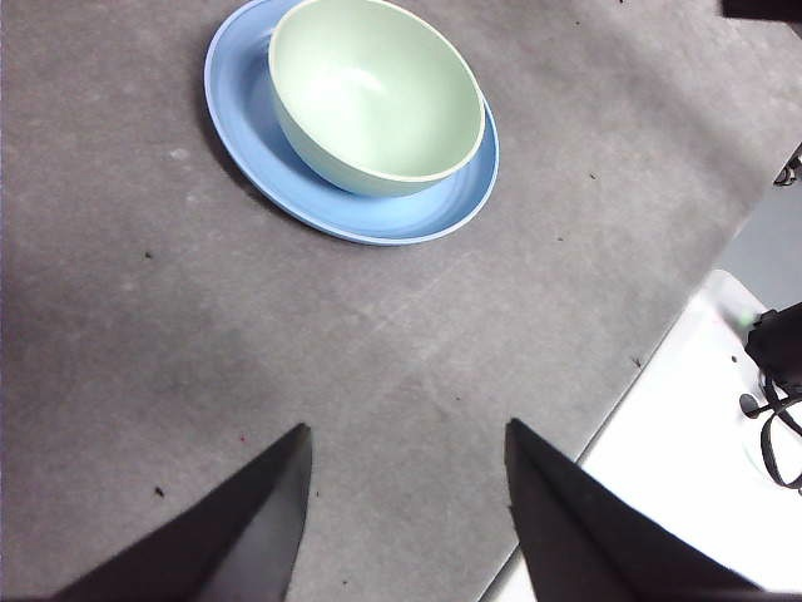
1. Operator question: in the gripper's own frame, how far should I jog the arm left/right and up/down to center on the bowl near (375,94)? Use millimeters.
You'd move 26 millimeters left and 67 millimeters up.
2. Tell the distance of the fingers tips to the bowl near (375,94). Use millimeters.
340 millimeters in a straight line.
